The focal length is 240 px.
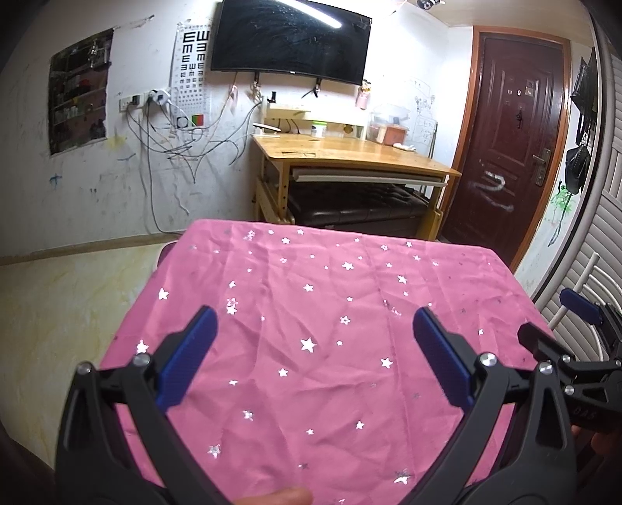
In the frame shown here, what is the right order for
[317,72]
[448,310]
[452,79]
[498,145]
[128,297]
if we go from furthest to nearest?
[452,79], [498,145], [317,72], [128,297], [448,310]

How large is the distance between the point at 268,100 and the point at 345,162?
66.7 centimetres

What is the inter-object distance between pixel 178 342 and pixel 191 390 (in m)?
0.115

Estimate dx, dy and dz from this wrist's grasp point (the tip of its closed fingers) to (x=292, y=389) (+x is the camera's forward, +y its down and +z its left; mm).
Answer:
(36, 81, 17)

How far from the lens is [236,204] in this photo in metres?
1.565

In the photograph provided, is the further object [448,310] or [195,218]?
[195,218]

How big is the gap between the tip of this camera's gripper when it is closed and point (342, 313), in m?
0.125

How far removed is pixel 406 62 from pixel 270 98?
1.140 meters

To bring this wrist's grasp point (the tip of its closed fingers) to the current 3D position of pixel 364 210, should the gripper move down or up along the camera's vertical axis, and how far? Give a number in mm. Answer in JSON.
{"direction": "up", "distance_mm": 208}

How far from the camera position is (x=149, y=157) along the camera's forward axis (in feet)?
3.803

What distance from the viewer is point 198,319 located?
9.4 centimetres

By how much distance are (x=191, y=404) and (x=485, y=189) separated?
6.793ft

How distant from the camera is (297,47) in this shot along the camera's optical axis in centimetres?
106.0

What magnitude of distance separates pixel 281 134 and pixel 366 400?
1.473 meters

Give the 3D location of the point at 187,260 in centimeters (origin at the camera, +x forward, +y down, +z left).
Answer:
(28.2, 1.9, 16.6)

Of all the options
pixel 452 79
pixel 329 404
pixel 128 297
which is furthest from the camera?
pixel 452 79

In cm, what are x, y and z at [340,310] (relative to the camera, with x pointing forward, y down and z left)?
(24.9, 7.0, -2.7)

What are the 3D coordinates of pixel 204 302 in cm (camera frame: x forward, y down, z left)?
(22.9, 6.1, 11.7)

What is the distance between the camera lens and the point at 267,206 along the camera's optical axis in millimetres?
1214

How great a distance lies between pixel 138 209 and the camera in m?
1.300

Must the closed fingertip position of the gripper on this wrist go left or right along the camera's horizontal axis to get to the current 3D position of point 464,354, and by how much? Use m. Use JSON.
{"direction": "right", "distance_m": 0.056}

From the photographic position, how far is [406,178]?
1.122m

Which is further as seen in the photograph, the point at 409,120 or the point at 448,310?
the point at 409,120

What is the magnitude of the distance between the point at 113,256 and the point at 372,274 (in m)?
1.815

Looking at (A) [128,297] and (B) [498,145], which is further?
(B) [498,145]

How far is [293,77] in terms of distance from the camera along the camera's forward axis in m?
1.225

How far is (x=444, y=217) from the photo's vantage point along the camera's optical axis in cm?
194.8
